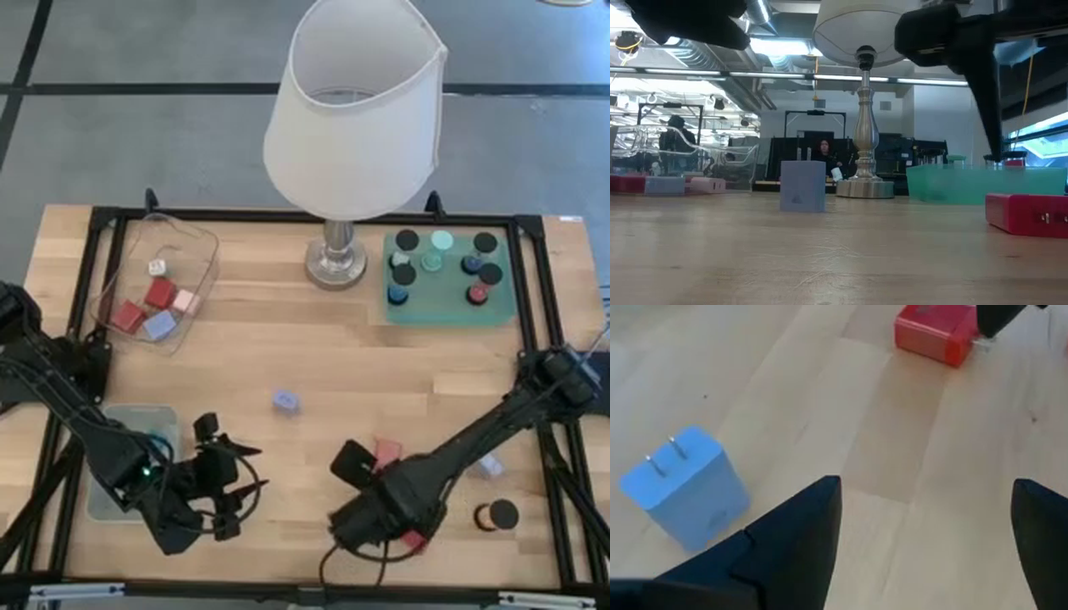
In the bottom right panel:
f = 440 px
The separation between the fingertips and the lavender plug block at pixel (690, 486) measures 14.7 cm.
